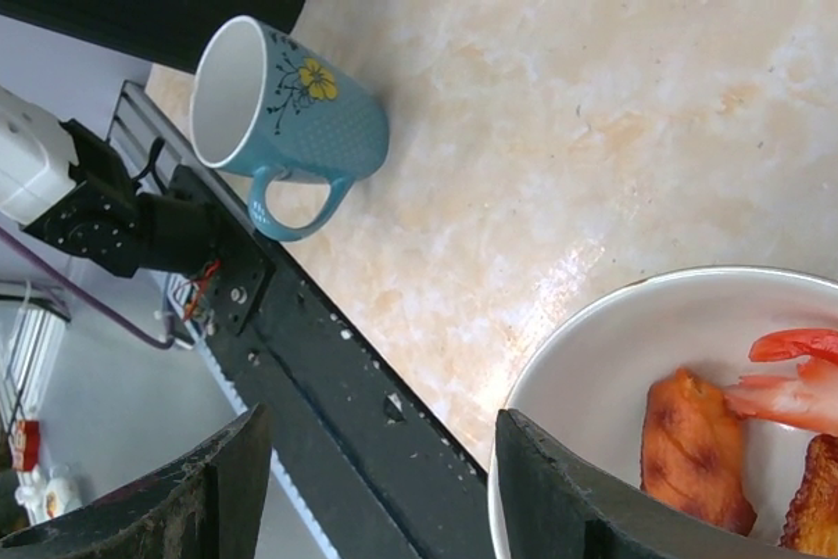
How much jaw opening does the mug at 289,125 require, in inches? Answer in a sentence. The real width of the mug at 289,125 is roughly 4.5 inches.
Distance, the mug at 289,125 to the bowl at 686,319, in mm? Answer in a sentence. The direct distance between the mug at 289,125 and the bowl at 686,319 works out to 222 millimetres.
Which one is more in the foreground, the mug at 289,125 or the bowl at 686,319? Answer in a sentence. Between the mug at 289,125 and the bowl at 686,319, the one more in the foreground is the bowl.
